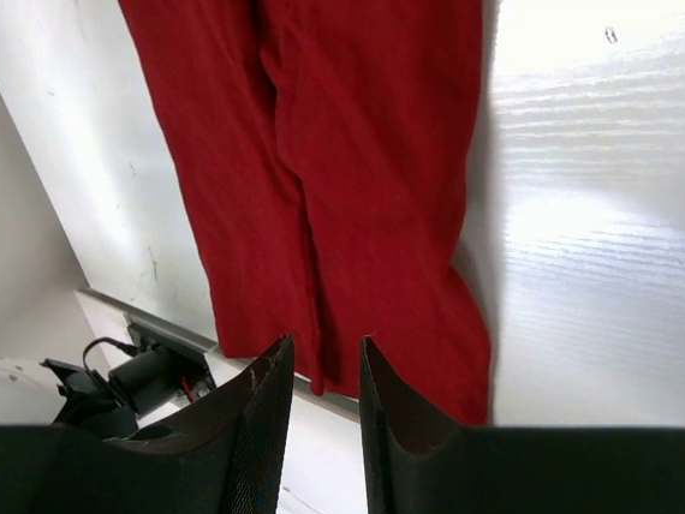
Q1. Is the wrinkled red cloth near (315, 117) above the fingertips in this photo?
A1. Yes.

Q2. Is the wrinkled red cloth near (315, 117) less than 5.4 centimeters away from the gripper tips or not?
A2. No.

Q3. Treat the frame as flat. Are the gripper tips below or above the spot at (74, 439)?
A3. Above.

